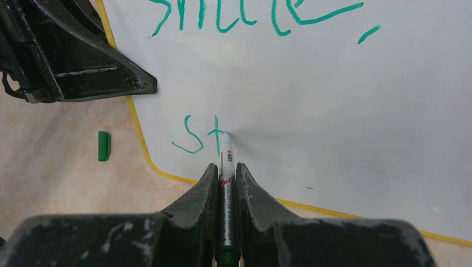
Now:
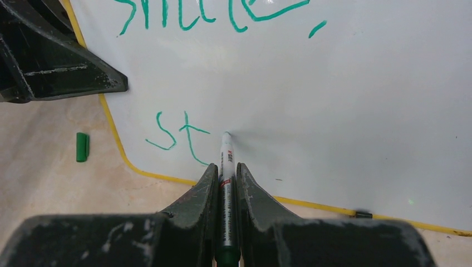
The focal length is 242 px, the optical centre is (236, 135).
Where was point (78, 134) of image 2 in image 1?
[100, 132]
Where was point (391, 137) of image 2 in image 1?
[438, 149]
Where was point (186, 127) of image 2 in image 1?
[215, 132]
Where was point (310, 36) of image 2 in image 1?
[359, 42]
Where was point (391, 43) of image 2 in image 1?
[451, 51]
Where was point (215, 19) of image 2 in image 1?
[255, 22]
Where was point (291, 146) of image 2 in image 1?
[326, 155]
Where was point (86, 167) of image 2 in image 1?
[108, 166]
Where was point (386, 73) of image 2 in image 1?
[441, 83]
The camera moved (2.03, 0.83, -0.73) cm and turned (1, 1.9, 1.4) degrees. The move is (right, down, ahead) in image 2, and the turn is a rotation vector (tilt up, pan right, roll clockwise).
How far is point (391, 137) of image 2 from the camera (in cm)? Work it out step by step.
Same point in image 1: (438, 149)
Lens distortion: small
Corrected for the turn = (438, 149) rotated by (-1, -1.9, -1.4) degrees = (425, 148)
Disparity in x = 425 - 391 = 34 px
Pixels from centre = 425 - 236 = 189 px
Depth = (focal length · move right - pixels from centre · move ahead) / disparity = (242 · 2.03 - 189 · (-0.73)) / 34 = (491.26 - (-137.97)) / 34 = 629.23 / 34 = 18.5 cm
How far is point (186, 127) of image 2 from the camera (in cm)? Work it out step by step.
Same point in image 1: (215, 132)
Lens distortion: small
Corrected for the turn = (215, 132) rotated by (-1, -1.9, -1.4) degrees = (207, 137)
Disparity in x = 207 - 186 = 21 px
Pixels from centre = 207 - 236 = -29 px
Depth = (focal length · move right - pixels from centre · move ahead) / disparity = (242 · 2.03 - (-29) · (-0.73)) / 21 = (491.26 - 21.17) / 21 = 470.09 / 21 = 22.4 cm
